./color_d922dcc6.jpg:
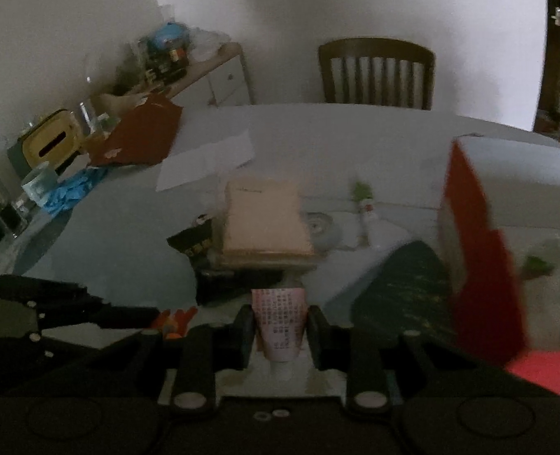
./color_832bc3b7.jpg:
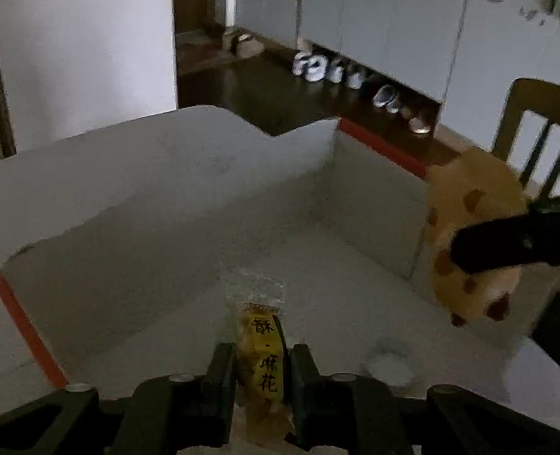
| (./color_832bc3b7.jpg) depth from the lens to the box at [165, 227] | 29.3cm |
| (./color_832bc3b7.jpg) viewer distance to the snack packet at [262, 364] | 13.5cm |
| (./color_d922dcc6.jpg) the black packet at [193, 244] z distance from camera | 28.5cm |
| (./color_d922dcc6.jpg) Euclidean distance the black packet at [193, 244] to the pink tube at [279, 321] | 17.9cm |
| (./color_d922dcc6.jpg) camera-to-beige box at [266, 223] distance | 27.8cm |
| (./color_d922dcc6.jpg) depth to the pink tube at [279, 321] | 12.7cm |
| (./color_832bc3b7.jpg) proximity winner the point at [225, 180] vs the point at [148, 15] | the point at [225, 180] |
